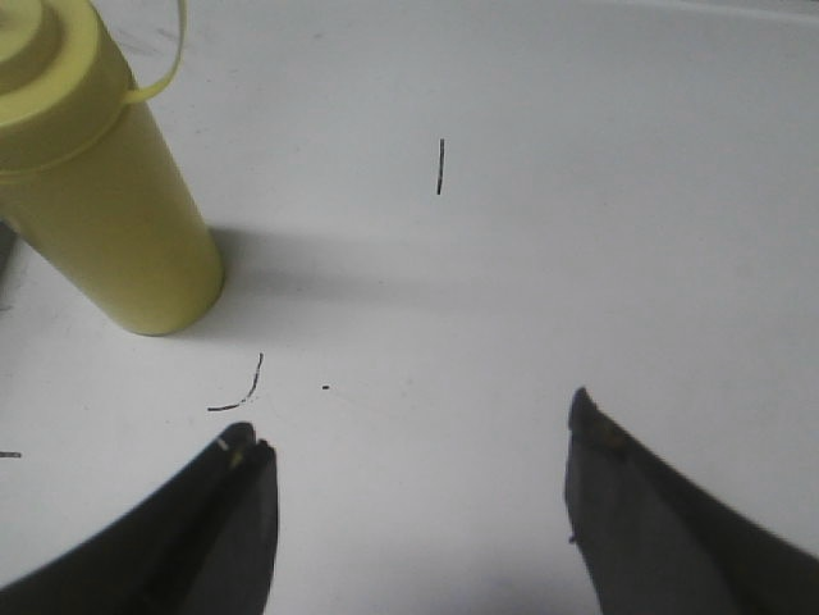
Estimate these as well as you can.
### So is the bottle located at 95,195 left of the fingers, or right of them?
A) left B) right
A)

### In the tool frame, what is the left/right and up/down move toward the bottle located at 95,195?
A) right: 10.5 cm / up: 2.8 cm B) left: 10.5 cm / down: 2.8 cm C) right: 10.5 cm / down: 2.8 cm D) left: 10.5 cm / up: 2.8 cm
D)

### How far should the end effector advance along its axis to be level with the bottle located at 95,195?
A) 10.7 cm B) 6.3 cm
A)

